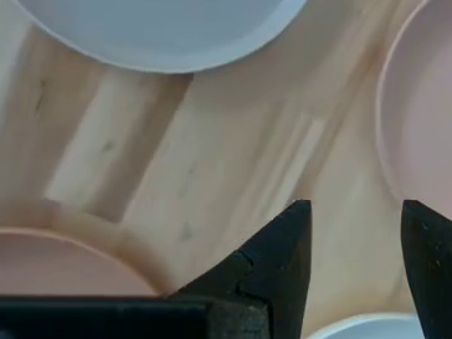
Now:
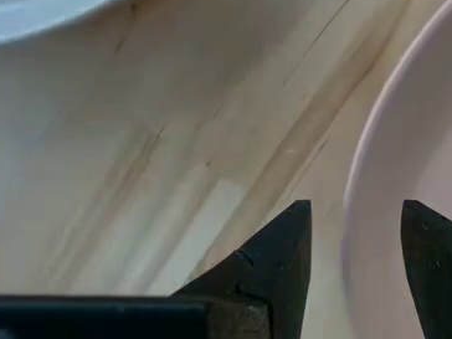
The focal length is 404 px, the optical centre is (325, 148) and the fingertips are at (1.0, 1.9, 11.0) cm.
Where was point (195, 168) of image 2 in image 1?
[301, 115]
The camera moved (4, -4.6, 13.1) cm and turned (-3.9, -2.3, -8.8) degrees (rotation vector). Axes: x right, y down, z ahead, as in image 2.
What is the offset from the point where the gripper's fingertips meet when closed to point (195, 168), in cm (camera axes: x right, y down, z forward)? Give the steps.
Match in image 1: (301, 115)
Lens distortion: small
With the camera's turn undone = (301, 115) rotated by (3.9, 2.3, 8.8) degrees = (325, 85)
Disparity in x = 325 - 195 = 130 px
Pixels from centre = 325 - 325 = 0 px
Depth = (focal length × move right - pixels from centre × move ahead) / disparity = (404 × 4 - 0 × 13.1) / 130 = (1616 - 0) / 130 = 1616 / 130 = 12.4 cm
Right of the camera = (x - centre x) × depth / focal length = (195 - 325) × 12.4 / 404 = -4.0 cm
Down from the camera = (y - centre y) × depth / focal length = (168 - 148) × 12.4 / 404 = 0.6 cm
Offset = (right, down, depth) - fingertips = (-4.0, 0.6, 12.4) - (1.0, 1.9, 11.0) = (-5.0, -1.3, 1.4) cm
Between the fingers? no
